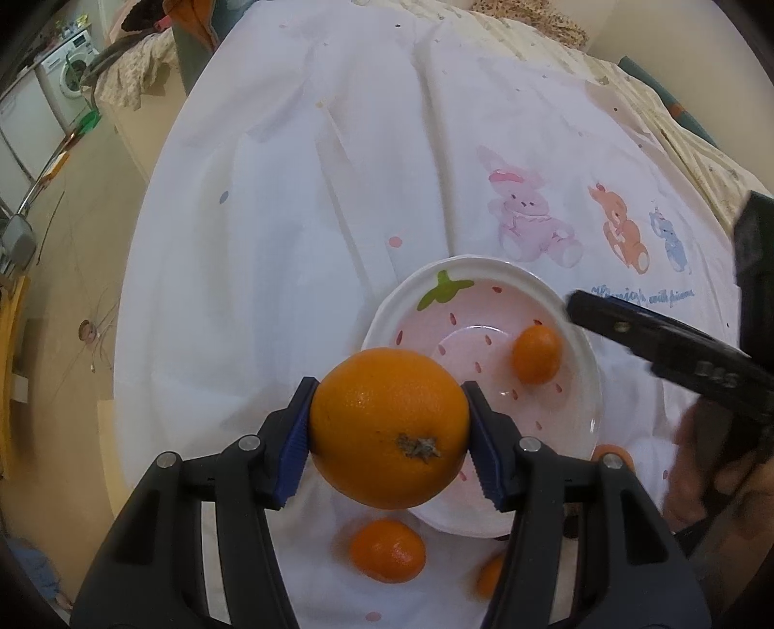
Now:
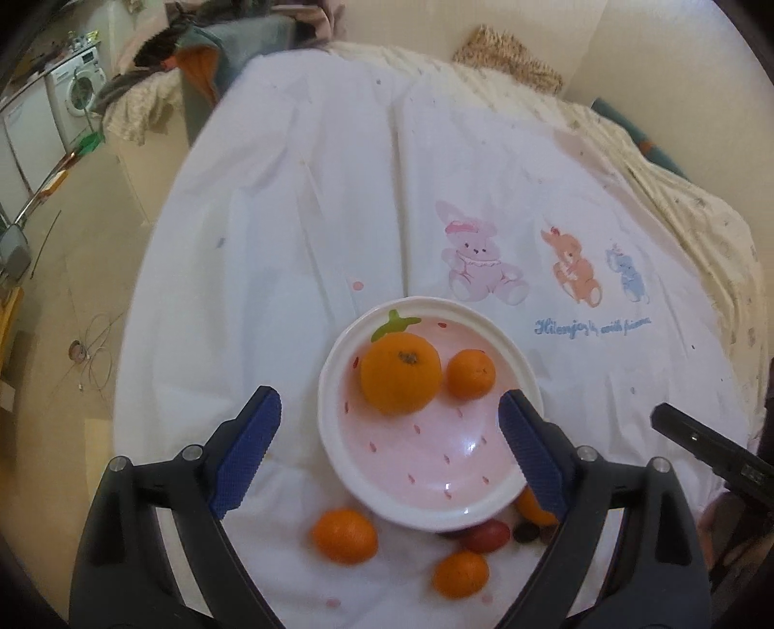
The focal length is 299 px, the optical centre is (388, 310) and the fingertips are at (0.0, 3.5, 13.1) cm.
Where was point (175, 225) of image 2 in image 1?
[171, 182]
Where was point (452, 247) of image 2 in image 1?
[498, 198]
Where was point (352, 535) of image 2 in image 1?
[396, 551]
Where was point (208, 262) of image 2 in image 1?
[212, 220]
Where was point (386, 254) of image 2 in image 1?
[426, 205]
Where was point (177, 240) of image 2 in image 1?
[174, 199]
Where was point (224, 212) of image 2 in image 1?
[228, 162]
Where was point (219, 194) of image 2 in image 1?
[222, 143]
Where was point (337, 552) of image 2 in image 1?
[379, 569]
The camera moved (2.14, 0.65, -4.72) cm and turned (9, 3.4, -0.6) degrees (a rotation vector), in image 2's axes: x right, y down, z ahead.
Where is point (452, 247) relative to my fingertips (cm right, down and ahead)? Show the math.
In image 1: (498, 198)
Lens distortion: too large to triangulate
Depth by eye: about 33.8 cm
Right of the camera: about 7.4 cm
Down from the camera: about -7.3 cm
Offset = (right, down, depth) - fingertips = (7.4, -7.3, 33.8) - (0.0, 3.5, 13.1) = (7.4, -10.8, 20.7) cm
Between the fingers? no
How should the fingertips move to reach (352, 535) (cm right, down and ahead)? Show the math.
In image 1: (396, 551)
Lens distortion: too large to triangulate
Depth by eye: about 14.7 cm
Right of the camera: about -2.3 cm
Down from the camera: about 14.1 cm
Offset = (right, down, depth) - fingertips = (-2.3, 14.1, 14.7) - (0.0, 3.5, 13.1) = (-2.3, 10.6, 1.6) cm
Between the fingers? no
